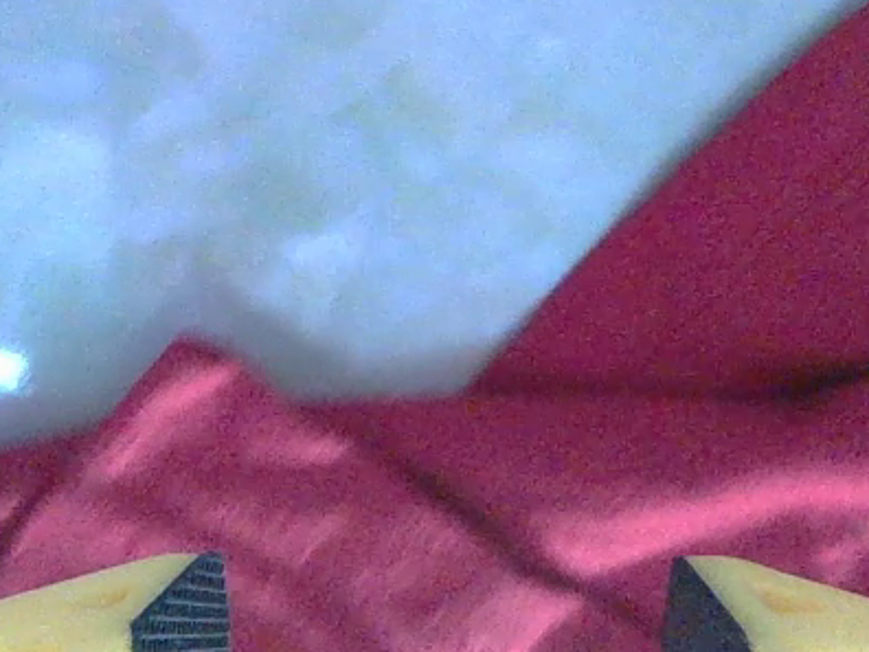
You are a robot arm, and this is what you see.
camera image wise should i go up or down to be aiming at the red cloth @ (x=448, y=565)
down
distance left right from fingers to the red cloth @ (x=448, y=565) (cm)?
right: 0.1 cm
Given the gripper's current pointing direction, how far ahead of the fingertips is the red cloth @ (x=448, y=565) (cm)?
4.2 cm
